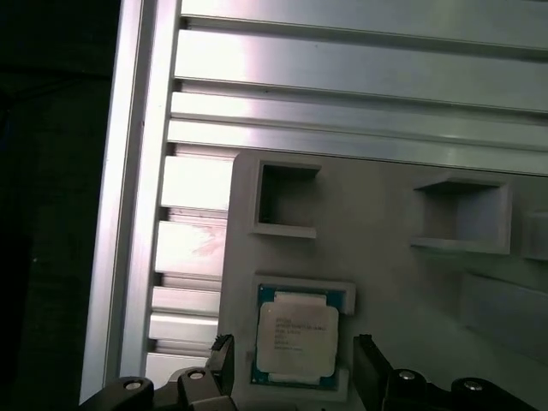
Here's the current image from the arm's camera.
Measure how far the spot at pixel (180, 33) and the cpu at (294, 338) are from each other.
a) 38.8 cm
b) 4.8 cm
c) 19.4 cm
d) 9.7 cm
c

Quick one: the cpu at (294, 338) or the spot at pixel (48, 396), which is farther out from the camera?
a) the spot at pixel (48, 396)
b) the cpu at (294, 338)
a

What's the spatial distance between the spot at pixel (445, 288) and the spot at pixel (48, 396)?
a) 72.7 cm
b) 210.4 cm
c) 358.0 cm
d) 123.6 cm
d

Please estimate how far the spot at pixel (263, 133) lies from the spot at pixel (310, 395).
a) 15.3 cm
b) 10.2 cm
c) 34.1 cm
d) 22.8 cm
a

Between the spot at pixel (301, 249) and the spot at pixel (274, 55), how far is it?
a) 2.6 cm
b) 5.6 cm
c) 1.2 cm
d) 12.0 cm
d

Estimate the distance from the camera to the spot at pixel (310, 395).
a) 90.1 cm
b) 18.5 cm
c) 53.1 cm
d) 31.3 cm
b

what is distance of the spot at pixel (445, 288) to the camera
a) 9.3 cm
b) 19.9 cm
b

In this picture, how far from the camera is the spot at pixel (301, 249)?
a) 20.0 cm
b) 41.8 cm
a

